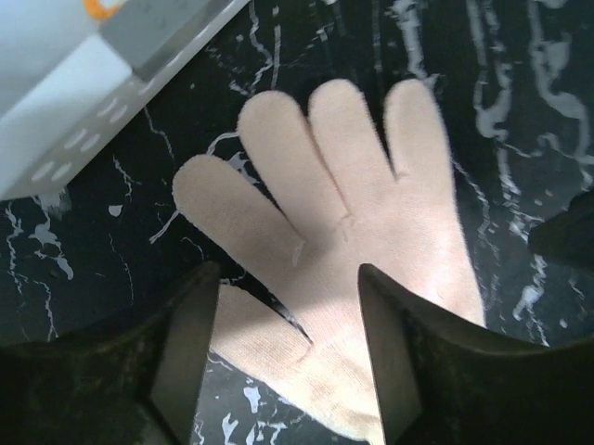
Between the spot at (145,127) and the spot at (356,356), the one that lies farther from the camera is the spot at (356,356).
Of the spot at (149,220) and the spot at (135,359), the more remote from the camera is the spot at (149,220).
From the glove at (371,186) to the spot at (506,48) it is 10.2 centimetres.
The z-distance from the camera to the glove at (371,186) is 17.2 centimetres.
The camera is separated from the spot at (232,282) by 17.2 centimetres.
The camera sees the spot at (430,208) at a depth of 17.9 centimetres.
